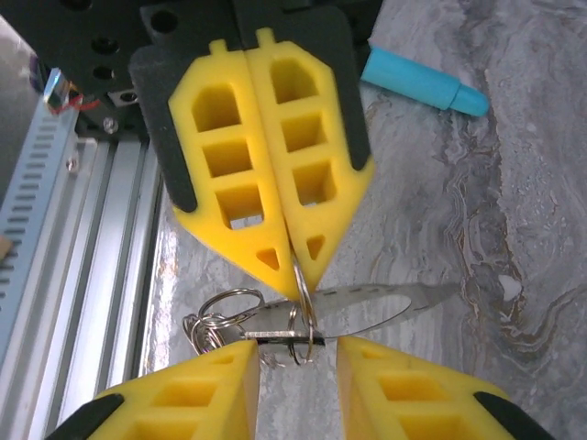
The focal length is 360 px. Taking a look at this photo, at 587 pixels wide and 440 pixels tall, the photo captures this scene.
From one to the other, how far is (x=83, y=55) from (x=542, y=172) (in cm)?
38.5

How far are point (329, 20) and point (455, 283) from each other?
261mm

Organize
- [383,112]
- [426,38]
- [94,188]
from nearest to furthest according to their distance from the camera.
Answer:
[94,188] < [383,112] < [426,38]

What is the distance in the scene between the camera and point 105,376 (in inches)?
10.12

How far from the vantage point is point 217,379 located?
0.231ft

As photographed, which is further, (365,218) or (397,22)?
(397,22)

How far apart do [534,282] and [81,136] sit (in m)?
0.43

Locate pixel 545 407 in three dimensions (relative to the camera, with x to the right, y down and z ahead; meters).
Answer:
(0.180, 0.135, 0.256)

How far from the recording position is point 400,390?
0.07 m

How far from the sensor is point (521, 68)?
400 mm

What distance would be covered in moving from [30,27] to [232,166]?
5.6cm

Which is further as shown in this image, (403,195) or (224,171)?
(403,195)

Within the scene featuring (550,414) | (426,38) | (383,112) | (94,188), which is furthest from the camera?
(426,38)

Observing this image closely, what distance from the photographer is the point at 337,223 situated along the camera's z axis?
92mm

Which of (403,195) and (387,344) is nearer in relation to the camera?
(387,344)

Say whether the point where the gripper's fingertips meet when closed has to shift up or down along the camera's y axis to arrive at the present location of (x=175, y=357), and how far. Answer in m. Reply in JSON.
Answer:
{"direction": "down", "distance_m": 0.066}

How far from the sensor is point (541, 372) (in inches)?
10.45

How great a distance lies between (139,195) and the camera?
32.1 centimetres

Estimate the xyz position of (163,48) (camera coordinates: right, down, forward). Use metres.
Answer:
(-0.031, -0.041, 0.084)

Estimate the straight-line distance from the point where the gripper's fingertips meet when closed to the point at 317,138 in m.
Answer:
0.06

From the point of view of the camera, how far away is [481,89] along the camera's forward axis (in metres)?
0.39

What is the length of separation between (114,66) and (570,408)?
1.128ft

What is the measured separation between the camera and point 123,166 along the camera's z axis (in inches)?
13.10

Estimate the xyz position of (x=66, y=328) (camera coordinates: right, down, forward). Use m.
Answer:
(-0.174, 0.083, 0.270)

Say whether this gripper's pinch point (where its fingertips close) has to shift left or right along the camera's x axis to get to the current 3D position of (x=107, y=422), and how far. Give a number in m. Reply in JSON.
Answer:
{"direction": "left", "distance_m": 0.031}

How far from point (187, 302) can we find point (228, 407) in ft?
0.77

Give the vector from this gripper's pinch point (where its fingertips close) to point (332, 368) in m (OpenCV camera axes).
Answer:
(0.027, 0.073, 0.170)
